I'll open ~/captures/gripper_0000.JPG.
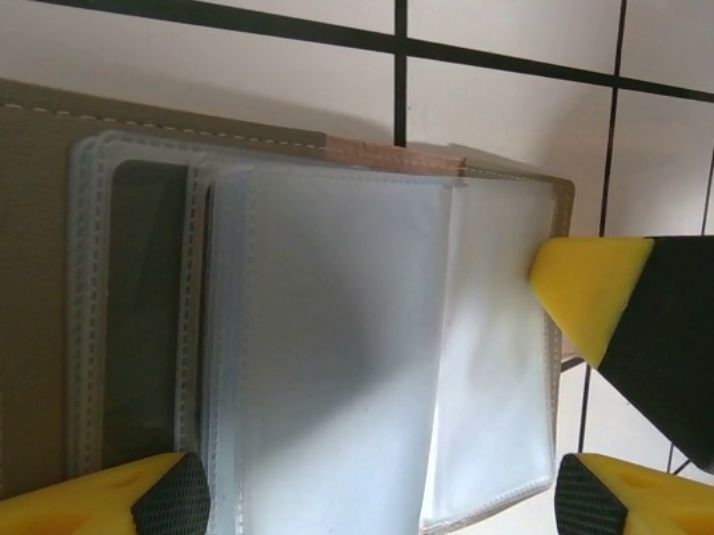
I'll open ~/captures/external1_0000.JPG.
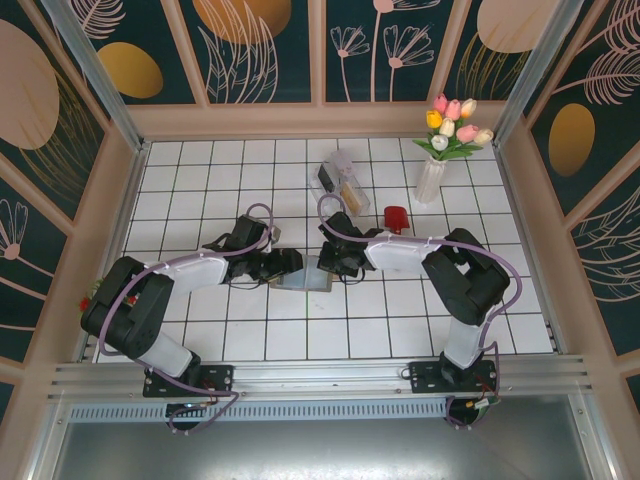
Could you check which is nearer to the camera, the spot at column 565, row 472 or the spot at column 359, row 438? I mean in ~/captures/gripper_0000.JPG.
The spot at column 565, row 472.
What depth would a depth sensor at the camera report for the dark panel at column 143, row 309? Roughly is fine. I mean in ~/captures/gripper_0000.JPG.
9 cm.
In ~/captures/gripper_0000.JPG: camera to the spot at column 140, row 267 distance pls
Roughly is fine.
9 cm.
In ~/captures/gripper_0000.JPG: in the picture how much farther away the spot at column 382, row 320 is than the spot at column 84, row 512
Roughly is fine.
4 cm.
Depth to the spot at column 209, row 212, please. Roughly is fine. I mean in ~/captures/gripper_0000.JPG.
9 cm.
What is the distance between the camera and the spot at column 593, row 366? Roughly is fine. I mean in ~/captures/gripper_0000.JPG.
13 cm.
